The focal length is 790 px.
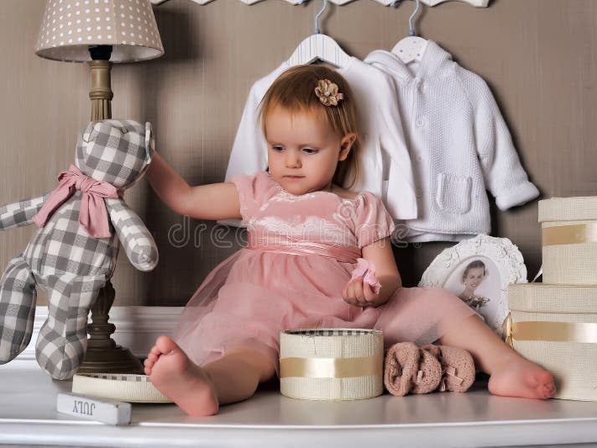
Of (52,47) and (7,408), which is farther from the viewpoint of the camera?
(52,47)

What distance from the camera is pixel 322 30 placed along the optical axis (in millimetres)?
1707

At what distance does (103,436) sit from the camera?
93cm

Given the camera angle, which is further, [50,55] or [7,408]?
[50,55]

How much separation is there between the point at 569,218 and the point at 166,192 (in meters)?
0.76

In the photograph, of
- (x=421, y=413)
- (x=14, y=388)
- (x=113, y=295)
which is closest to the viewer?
(x=421, y=413)

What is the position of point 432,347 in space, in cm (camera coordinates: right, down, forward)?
(21, 20, 125)

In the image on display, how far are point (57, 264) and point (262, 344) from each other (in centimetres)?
37

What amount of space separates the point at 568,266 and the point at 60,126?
1.09 m

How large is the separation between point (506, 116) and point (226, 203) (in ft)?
2.11

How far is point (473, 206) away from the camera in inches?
63.0

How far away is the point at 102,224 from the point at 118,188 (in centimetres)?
8

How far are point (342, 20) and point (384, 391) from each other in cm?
85

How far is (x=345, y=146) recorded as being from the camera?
1562 mm

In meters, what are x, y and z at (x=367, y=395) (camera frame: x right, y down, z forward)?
(0.10, 0.25, 1.15)

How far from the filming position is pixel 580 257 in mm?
1197

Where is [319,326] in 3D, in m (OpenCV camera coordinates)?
(0.04, 0.17, 1.33)

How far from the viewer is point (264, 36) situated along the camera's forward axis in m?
1.71

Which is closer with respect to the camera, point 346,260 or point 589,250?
point 589,250

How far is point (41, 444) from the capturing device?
95cm

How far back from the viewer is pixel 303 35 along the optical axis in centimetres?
171

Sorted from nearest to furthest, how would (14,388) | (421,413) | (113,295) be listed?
(421,413) → (14,388) → (113,295)

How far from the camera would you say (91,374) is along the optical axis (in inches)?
44.4
